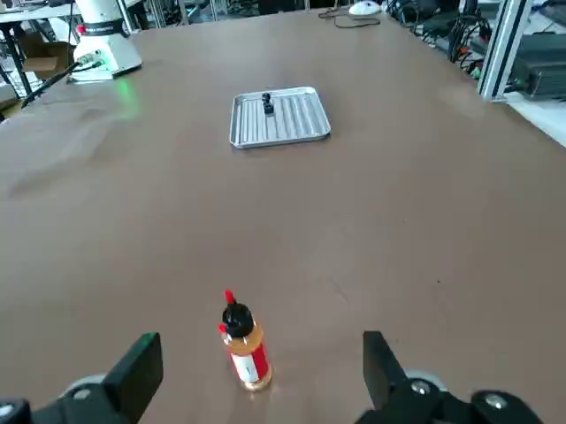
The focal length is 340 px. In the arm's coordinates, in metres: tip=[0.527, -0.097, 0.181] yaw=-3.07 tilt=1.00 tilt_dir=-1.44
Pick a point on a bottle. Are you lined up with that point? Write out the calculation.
Bottle: at (242, 333)
Spot straight below the gripper: below the picture
Offset right in the picture ≈ -0.032 m
Offset up in the picture ≈ 0.057 m
Picture right, in the arm's axes = (cos(yaw), sin(yaw)) = (cos(-3.07), sin(-3.07)) = (-0.997, -0.072)
Picture up, in the arm's axes = (-sin(yaw), cos(yaw)) = (0.072, -0.997)
Move = offset right × picture right + offset up × picture up = -0.032 × (-0.997, -0.072) + 0.057 × (0.072, -0.997) = (0.036, -0.055) m
Target = tip + move = (0.527, -0.097) + (0.036, -0.055) = (0.563, -0.152) m
Distance to move = √(0.036² + (-0.055)²) = 0.066 m
Lined up (within 0.02 m)? 0.066 ≥ 0.02, so no
